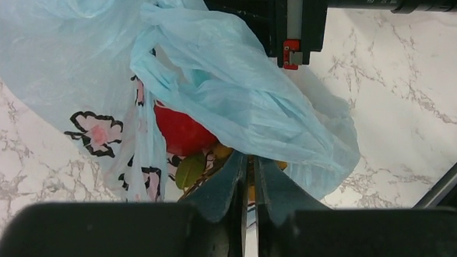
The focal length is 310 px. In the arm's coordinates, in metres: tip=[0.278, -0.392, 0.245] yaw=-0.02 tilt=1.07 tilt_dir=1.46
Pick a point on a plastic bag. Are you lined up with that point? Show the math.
Plastic bag: at (75, 87)
Where the gripper would land if lowered vertically: (250, 150)
Gap right in the image ≈ -0.106 m
Gap up in the image ≈ 0.044 m
Image right, in the arm's axes = (cos(yaw), sin(yaw)) = (cos(-0.02), sin(-0.02)) = (1.000, -0.020)
Image up, in the arm's axes = (-sin(yaw), cos(yaw)) = (0.020, 1.000)
Move = gap right × image right + gap up × image up = -0.106 × (1.000, -0.020) + 0.044 × (0.020, 1.000) = (-0.105, 0.046) m
Target = tip + move = (0.278, -0.392) + (-0.105, 0.046) = (0.173, -0.346) m
Distance to move = √((-0.105)² + 0.046²) = 0.115 m
Lined up (within 0.02 m)? 0.115 ≥ 0.02, so no
